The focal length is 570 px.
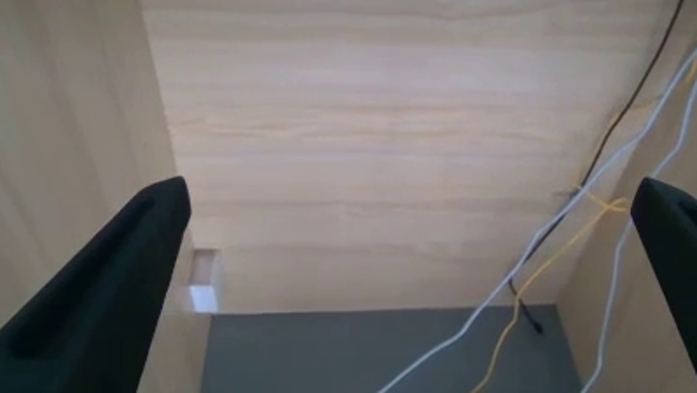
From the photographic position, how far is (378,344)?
107.1 centimetres

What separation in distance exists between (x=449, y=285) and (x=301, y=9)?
0.60 m

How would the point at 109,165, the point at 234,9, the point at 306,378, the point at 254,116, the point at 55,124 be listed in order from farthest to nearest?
the point at 306,378
the point at 254,116
the point at 234,9
the point at 109,165
the point at 55,124

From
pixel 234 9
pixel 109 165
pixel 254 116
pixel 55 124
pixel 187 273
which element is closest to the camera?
pixel 55 124

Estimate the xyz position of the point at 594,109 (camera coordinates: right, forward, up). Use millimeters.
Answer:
(352, 828, 122)

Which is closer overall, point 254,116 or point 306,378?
point 254,116

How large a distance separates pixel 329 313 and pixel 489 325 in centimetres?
30.8

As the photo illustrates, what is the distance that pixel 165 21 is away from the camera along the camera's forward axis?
27.34 inches

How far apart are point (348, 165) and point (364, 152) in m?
0.03

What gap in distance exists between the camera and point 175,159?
0.83 meters

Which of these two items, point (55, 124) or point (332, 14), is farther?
point (332, 14)

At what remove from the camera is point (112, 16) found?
592 millimetres

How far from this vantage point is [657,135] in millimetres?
828

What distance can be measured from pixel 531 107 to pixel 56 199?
61.4 centimetres

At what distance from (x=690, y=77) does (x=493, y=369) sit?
58.7cm

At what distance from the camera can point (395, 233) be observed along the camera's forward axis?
3.195 ft

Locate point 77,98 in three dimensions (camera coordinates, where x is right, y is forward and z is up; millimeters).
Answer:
(-224, 502, 80)

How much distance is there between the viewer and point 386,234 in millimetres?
976

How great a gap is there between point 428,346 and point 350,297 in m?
0.17

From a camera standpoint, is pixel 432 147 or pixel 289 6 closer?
pixel 289 6

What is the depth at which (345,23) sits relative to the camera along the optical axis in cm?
71.7

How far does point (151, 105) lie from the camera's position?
2.347ft

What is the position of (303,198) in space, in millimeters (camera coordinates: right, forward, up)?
(-68, 906, -7)
